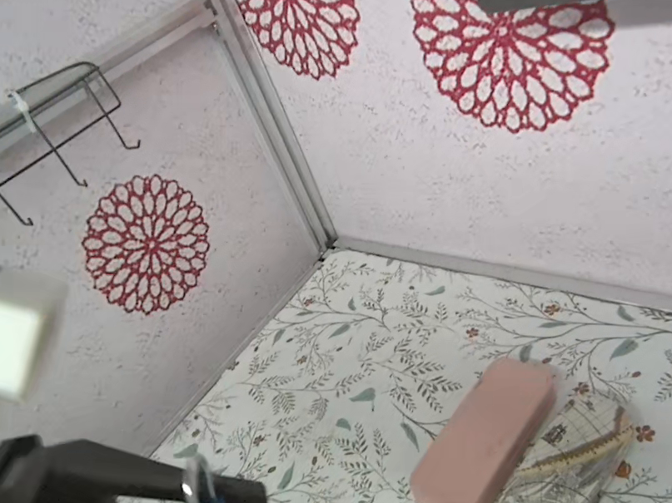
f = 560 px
Work out how far point <301, 122> is from the camera's viewpoint. Roughly is fine.
0.83 metres
Work out how far point <121, 36> is from the camera's viewpoint. Roughly is fine.
0.69 metres
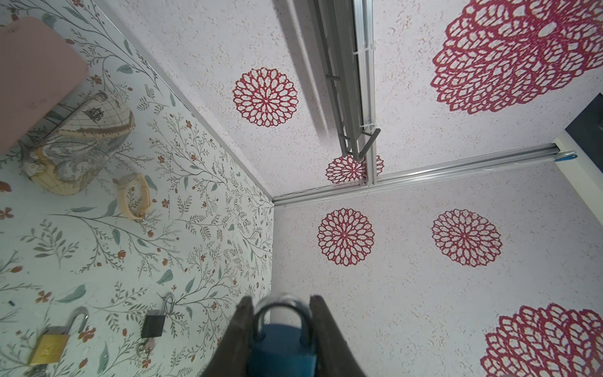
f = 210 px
Work out how far point <330, 277> is from the camera's viewpoint. Roughly is fine.
0.75 metres
Work out how far point <292, 261> is from the camera's viewpoint. Roughly is fine.
0.83 metres
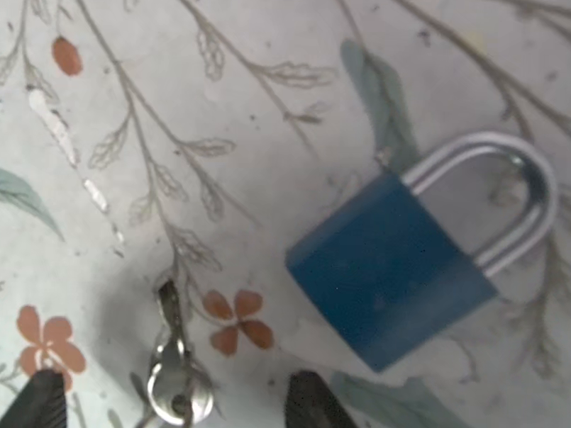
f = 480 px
Work out how far point <330, 363> is from the camera's viewpoint. Roughly is fine.
0.11 metres
Work out how far point <249, 388> is from the camera's viewpoint. Roughly is fine.
0.11 metres
